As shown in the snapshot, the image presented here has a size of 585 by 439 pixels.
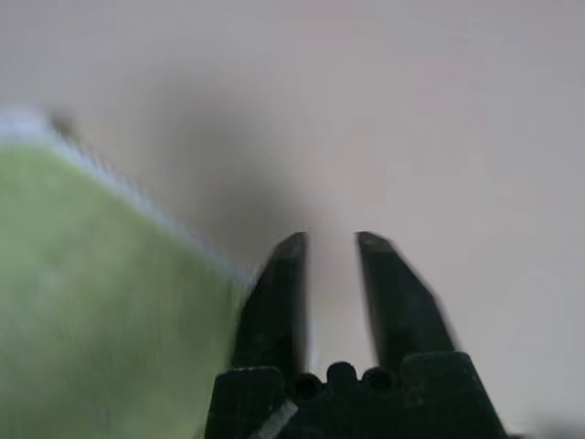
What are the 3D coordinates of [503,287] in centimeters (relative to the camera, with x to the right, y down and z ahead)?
(12.9, 4.1, 21.3)

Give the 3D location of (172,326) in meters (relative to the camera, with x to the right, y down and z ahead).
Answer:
(-0.057, 0.053, 0.177)

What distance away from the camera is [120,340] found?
6.79 inches

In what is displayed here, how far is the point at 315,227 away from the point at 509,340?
0.421 feet

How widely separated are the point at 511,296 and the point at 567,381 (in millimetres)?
53

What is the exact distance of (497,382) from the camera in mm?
196

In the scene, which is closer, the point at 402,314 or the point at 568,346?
the point at 402,314

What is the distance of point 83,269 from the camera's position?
0.180 meters

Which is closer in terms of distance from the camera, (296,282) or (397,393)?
(397,393)

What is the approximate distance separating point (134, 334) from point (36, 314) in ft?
0.160

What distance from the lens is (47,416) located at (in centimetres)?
16.2

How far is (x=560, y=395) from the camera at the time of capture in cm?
19.8

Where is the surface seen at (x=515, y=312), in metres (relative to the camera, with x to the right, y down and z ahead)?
(0.134, 0.055, 0.209)

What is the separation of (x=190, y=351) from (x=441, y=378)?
13.6 cm

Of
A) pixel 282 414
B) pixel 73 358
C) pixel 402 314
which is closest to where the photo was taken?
pixel 282 414

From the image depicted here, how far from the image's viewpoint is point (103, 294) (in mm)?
178

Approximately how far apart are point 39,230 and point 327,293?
6.11 inches

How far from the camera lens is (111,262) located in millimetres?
183

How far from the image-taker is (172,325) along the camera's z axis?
0.177 meters

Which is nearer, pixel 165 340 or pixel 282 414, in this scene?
pixel 282 414

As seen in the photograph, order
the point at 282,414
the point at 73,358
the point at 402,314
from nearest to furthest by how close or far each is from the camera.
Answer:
the point at 282,414
the point at 402,314
the point at 73,358

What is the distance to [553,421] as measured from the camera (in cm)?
19.3

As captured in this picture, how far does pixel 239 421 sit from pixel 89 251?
0.154 meters
